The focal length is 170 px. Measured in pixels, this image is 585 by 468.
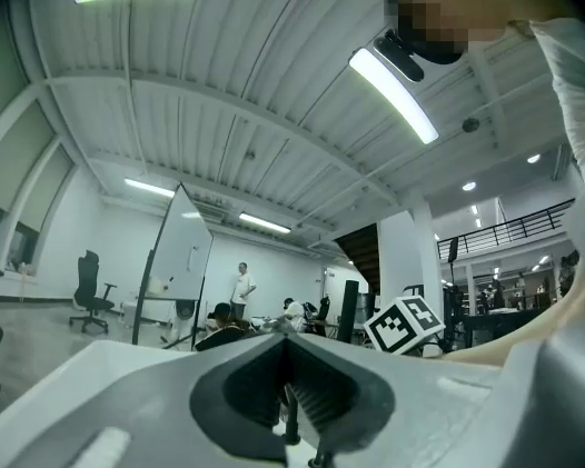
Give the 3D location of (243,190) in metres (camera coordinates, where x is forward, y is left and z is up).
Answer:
(3.119, 0.945, 0.850)

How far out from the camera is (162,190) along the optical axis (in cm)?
257.0

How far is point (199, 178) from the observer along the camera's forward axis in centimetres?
274.7

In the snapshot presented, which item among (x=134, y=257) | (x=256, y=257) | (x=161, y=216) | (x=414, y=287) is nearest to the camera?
(x=414, y=287)

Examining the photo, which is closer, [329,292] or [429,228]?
[429,228]

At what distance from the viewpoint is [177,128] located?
5.947ft

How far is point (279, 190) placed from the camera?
3061 mm

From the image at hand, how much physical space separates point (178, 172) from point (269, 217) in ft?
7.148

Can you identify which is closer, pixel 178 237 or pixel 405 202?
pixel 178 237

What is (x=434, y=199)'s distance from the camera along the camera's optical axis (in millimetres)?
2321

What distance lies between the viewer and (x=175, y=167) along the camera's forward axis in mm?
2499

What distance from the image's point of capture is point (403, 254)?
2795 millimetres

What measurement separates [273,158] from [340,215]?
197.4 cm

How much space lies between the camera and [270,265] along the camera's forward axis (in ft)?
14.860

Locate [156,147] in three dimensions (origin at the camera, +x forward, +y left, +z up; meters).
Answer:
(2.051, 2.121, 1.436)

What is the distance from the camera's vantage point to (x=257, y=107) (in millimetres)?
1592

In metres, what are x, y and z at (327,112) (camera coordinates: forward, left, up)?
(1.659, -0.399, 1.354)

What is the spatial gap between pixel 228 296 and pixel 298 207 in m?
2.686

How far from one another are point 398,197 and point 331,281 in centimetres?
296.5

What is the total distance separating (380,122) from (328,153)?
2.361ft

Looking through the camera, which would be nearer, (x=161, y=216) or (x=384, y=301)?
(x=384, y=301)

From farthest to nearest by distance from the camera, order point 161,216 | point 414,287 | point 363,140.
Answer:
point 161,216 > point 414,287 > point 363,140

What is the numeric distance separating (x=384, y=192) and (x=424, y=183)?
0.714m
